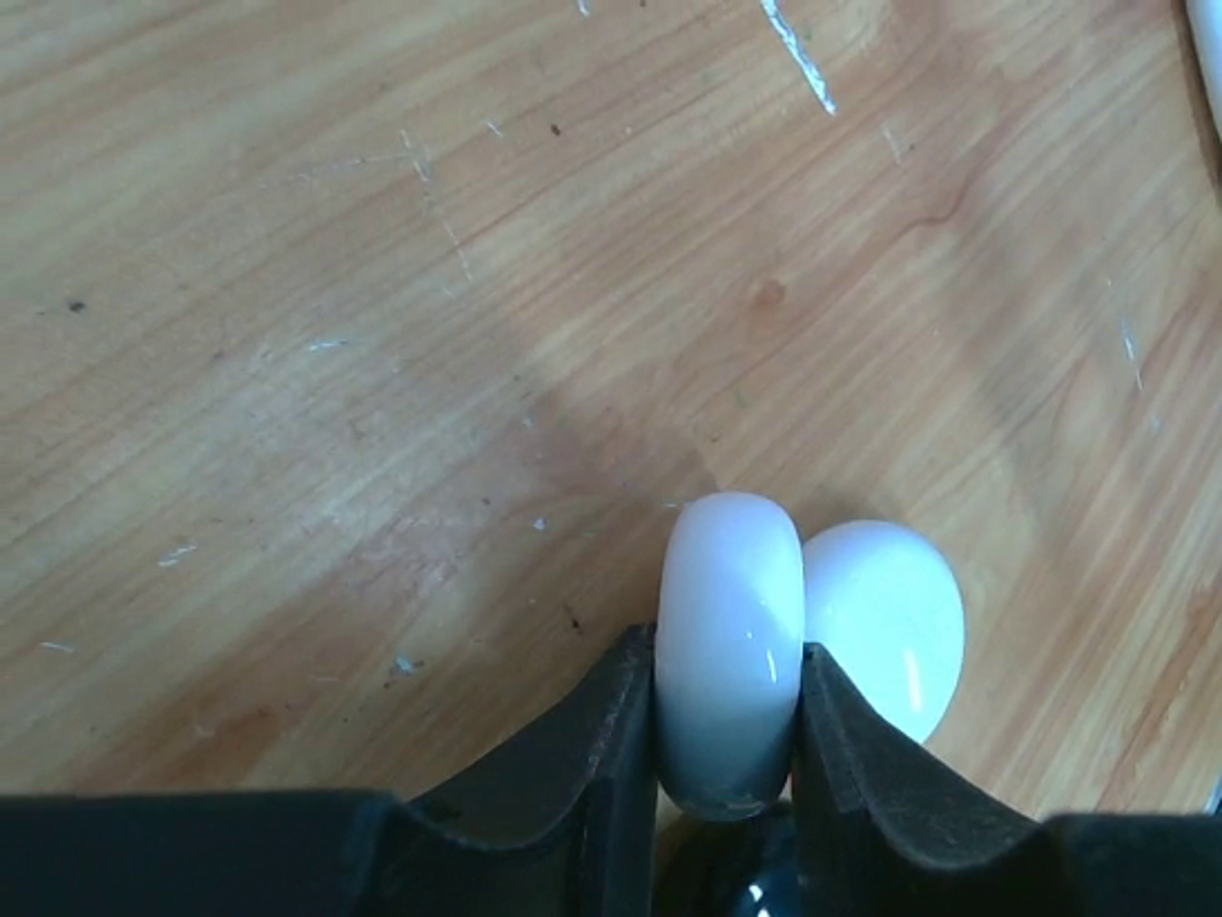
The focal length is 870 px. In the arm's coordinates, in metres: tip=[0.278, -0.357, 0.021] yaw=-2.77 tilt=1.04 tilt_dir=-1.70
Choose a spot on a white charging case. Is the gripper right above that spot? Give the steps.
White charging case: at (730, 576)
Spot straight below the gripper: (682, 643)
Error right in the image ≈ -0.020 m (measured in the arm's xy plane; from this camera angle, the point appears right of the landing spot)
Error up in the image ≈ 0.015 m
Image right, in the arm's axes = (cos(yaw), sin(yaw)) = (cos(-2.77), sin(-2.77)) = (-0.932, -0.363)
Image up, in the arm's axes = (-sin(yaw), cos(yaw)) = (0.363, -0.932)
Move = error right × image right + error up × image up = -0.020 × (-0.932, -0.363) + 0.015 × (0.363, -0.932) = (0.024, -0.007) m
New position = tip + move = (0.278, -0.357) + (0.024, -0.007) = (0.302, -0.364) m
Length of the move = √(0.024² + (-0.007)²) = 0.025 m
Lined up (within 0.02 m)? 0.025 ≥ 0.02, so no
